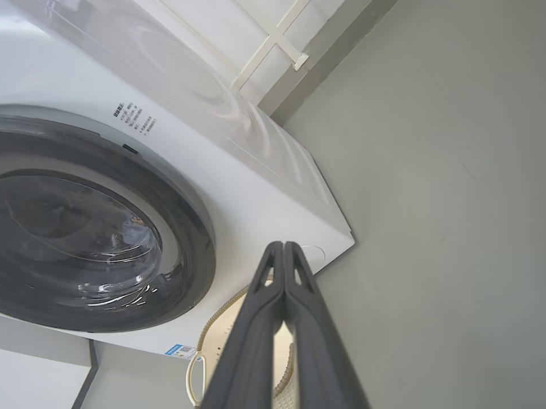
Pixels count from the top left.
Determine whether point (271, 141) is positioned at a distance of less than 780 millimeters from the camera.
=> Yes
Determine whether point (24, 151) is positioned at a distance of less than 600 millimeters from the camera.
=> Yes
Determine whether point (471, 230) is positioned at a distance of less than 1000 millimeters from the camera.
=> Yes
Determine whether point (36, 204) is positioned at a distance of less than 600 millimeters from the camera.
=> Yes
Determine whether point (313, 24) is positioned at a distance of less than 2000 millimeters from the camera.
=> Yes
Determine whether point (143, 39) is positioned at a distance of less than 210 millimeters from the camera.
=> No
